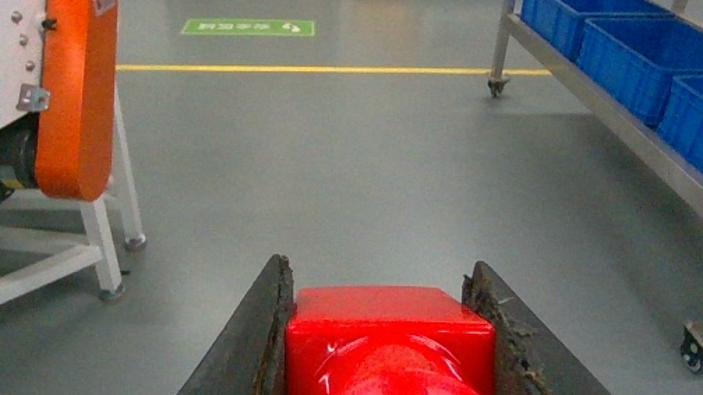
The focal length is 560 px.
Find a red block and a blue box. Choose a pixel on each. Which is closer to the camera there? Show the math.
Red block: pixel (388, 363), depth ≈ 7.5 cm
Blue box: pixel (558, 4), depth ≈ 198.2 cm
Comparison: 7.5 < 198.2
Closer to the camera: red block
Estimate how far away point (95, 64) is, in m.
1.08
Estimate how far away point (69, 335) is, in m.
1.36
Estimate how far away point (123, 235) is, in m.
1.69
